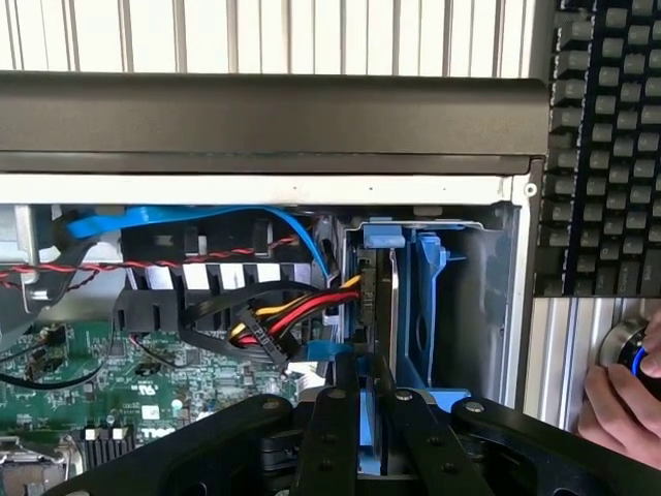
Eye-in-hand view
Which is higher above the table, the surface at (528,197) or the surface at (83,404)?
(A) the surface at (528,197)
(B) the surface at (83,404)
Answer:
A
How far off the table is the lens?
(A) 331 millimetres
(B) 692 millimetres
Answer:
A
